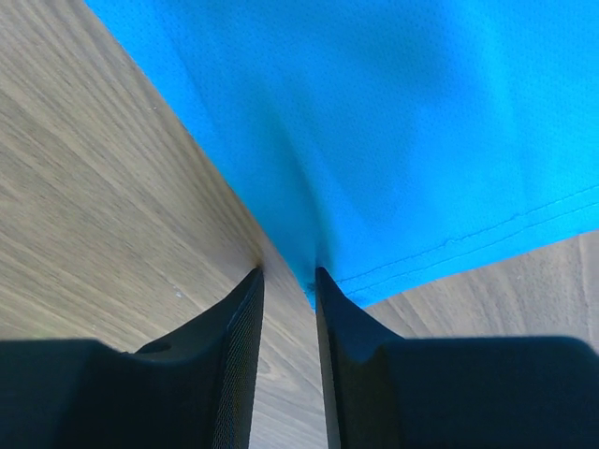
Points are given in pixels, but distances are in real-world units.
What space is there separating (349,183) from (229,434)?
81 millimetres

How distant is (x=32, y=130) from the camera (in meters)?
0.104

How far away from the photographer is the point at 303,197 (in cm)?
12.7

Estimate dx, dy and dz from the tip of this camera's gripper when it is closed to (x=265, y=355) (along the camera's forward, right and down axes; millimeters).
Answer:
(50, -14, 50)

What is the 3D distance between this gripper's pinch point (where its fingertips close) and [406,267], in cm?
5.0

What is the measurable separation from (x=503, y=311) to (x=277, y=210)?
13.0cm

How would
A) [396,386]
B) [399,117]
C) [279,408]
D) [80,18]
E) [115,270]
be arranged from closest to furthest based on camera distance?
[396,386] → [80,18] → [399,117] → [115,270] → [279,408]

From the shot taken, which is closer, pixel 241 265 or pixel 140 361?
pixel 140 361

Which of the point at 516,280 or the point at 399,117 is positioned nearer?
the point at 399,117

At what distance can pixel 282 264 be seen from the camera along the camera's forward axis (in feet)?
0.490

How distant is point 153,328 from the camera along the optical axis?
6.90 inches

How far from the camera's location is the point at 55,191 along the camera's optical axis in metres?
0.119

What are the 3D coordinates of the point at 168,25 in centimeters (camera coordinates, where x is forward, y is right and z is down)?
(8.7, -3.2, -4.8)

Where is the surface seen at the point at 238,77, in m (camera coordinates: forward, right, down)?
(0.097, -0.017, -0.040)

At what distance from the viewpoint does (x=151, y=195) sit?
0.401 feet

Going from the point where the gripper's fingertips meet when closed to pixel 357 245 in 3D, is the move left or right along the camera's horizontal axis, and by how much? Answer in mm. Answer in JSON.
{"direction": "right", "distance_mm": 27}

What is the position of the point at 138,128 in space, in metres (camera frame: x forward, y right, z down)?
(0.106, -0.047, -0.028)

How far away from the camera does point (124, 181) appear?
118 mm

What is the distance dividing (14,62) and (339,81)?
83 mm

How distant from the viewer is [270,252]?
14.4cm

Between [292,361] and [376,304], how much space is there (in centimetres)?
6.4

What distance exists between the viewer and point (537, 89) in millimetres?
105

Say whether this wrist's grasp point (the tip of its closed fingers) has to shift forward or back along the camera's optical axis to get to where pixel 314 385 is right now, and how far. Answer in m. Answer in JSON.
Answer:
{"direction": "forward", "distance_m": 0.079}

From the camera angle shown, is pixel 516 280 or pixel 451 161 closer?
pixel 451 161

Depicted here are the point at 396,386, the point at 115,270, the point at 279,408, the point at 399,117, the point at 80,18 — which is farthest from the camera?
the point at 279,408
